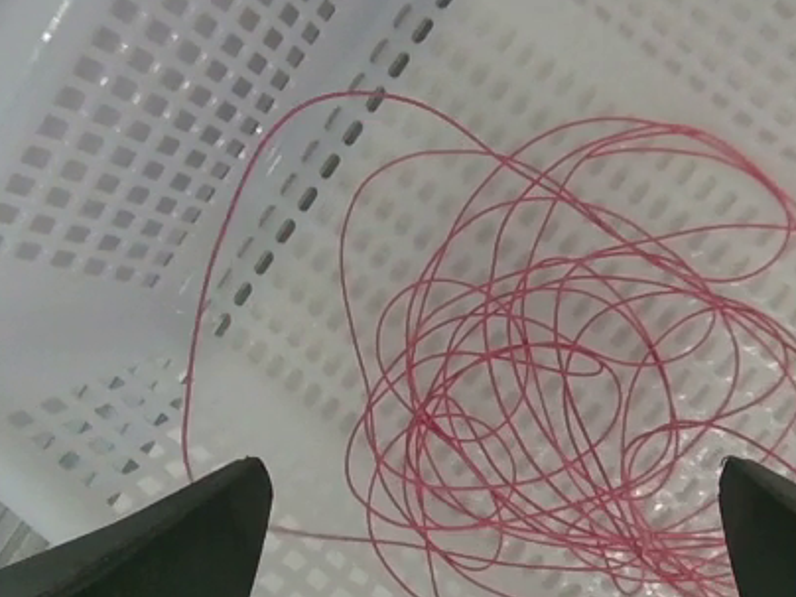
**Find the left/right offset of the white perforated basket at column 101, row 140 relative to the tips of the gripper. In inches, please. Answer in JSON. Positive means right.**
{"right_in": -5.0}

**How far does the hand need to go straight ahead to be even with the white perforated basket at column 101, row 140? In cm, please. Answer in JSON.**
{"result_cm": 13.8}

